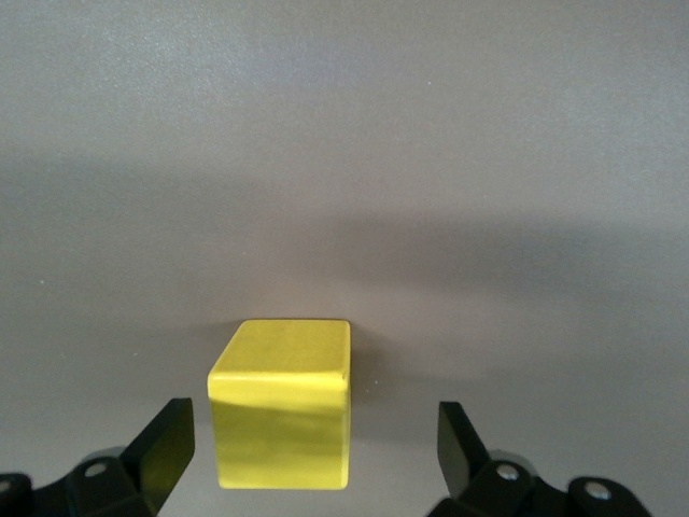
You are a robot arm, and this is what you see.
**How much up or down, in end-effector terms, separates the jaws' aim from the yellow block? Answer in cm.**
Up: 2.1cm

**Which way to the yellow block from the tool tip, left or right?**
Left

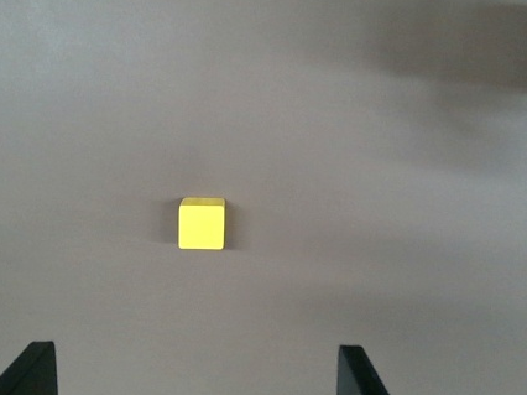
**Which way to the yellow block from the tool tip, left or right?**
Left

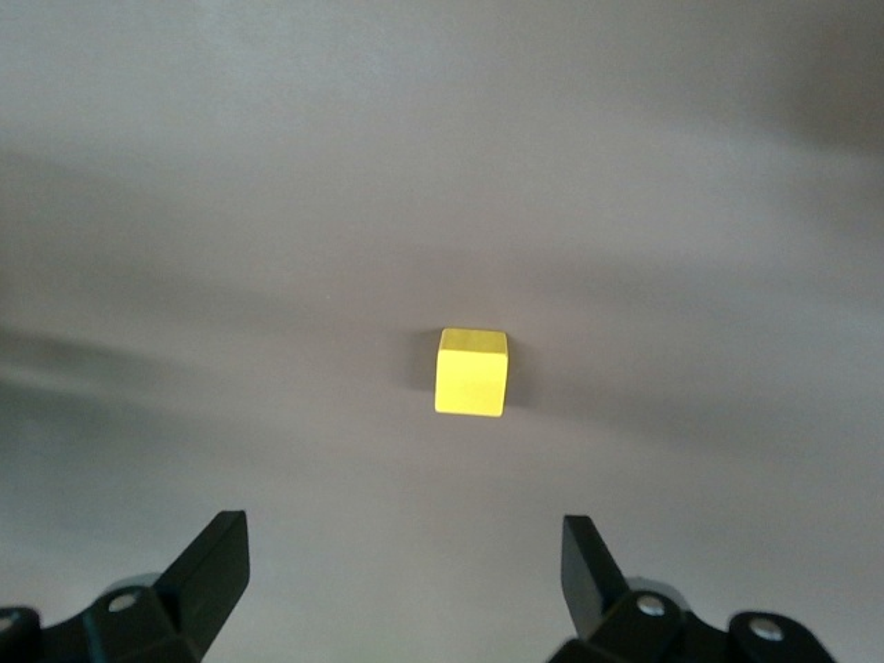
**Which way to the yellow block from the tool tip, left or right?**
Right

